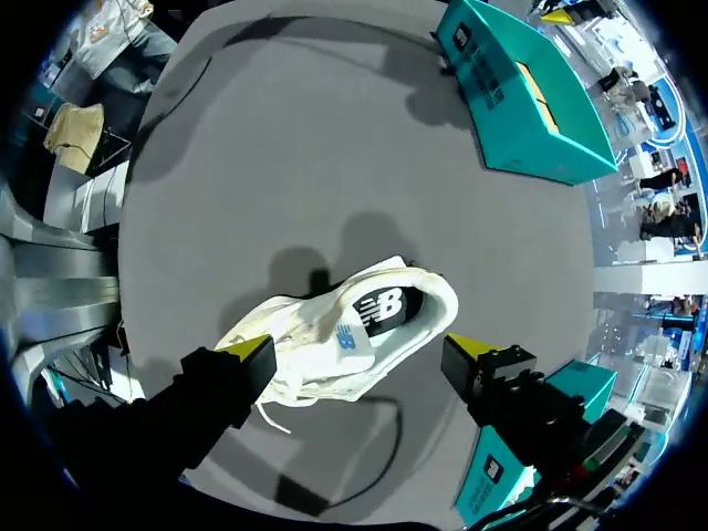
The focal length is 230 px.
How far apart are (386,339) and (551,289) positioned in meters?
0.343

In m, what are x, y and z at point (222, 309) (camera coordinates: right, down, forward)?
(-0.174, 0.069, 0.258)

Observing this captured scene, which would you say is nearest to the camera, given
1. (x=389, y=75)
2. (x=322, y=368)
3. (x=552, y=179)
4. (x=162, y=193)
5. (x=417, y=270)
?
(x=322, y=368)

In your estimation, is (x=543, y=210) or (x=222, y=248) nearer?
(x=222, y=248)

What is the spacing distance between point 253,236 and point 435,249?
23.2 cm

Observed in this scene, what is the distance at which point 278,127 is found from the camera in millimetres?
280

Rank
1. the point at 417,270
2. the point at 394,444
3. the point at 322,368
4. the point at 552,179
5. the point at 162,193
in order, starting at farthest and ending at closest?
the point at 552,179 > the point at 394,444 > the point at 162,193 > the point at 417,270 > the point at 322,368

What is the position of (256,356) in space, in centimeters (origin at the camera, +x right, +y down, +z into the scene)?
(-4.2, 4.1, 8.2)

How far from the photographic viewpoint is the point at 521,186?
0.326 metres

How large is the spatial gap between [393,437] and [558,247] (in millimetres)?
447

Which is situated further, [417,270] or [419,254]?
[419,254]

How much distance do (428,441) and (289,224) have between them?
39.9 centimetres

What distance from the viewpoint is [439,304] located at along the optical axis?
7.48 inches

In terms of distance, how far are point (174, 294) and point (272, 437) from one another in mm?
251

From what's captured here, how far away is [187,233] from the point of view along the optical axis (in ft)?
0.837

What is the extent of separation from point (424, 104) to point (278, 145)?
0.235 metres

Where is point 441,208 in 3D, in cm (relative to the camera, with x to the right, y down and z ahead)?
(11.3, -6.4, 30.3)

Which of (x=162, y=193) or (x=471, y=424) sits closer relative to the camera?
(x=162, y=193)

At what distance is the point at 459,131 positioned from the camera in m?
0.315

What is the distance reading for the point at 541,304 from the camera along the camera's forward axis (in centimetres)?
32.0

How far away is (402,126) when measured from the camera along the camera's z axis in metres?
0.303

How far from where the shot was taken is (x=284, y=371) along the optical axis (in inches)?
6.85

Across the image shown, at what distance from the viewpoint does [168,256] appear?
249 mm
